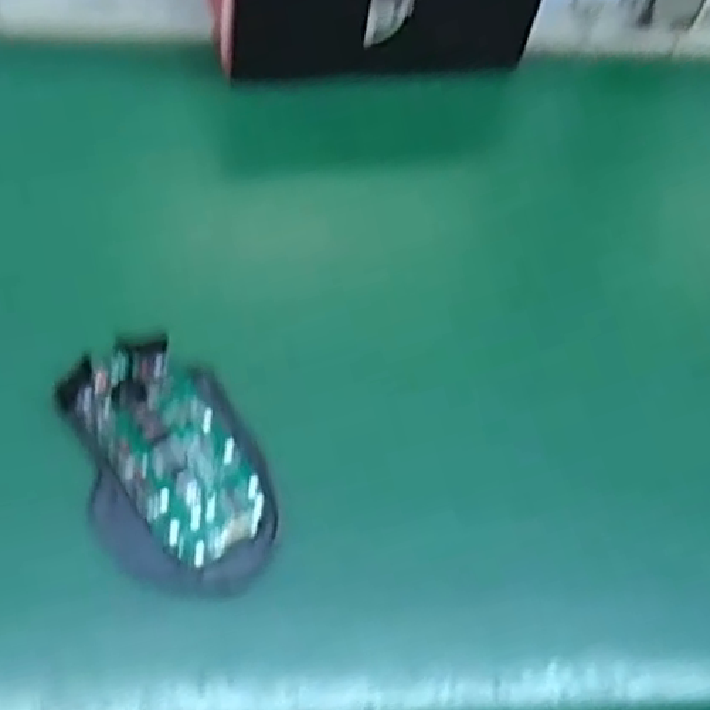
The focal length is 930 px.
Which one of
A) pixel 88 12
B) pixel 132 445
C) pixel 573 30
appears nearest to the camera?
pixel 132 445

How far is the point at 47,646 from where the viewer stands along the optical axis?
0.584 meters

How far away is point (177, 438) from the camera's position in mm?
397

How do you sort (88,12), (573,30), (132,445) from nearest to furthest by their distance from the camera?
(132,445)
(88,12)
(573,30)

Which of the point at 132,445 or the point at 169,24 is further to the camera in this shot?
the point at 169,24

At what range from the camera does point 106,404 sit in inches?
15.50

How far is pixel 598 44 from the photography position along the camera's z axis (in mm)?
618

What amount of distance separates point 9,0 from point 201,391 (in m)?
0.308

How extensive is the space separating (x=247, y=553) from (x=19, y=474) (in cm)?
28.4

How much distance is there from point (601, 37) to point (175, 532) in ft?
1.440

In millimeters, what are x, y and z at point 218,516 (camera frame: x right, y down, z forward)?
(-56, 65, 380)

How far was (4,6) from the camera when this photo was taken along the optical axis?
545 mm

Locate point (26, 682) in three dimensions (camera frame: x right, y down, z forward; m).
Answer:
(-0.200, 0.198, 0.569)

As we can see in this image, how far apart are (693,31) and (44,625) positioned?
57.0cm

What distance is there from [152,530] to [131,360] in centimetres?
7.8

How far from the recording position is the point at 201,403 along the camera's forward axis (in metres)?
0.407

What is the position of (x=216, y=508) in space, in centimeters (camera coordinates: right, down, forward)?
(-5.7, 6.2, 38.2)

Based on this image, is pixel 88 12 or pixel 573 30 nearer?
pixel 88 12

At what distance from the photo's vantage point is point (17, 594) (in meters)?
0.580

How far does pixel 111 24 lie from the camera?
1.830 ft

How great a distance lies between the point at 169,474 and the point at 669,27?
0.447 meters

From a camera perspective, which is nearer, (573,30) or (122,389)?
(122,389)

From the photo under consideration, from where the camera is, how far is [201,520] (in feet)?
1.243
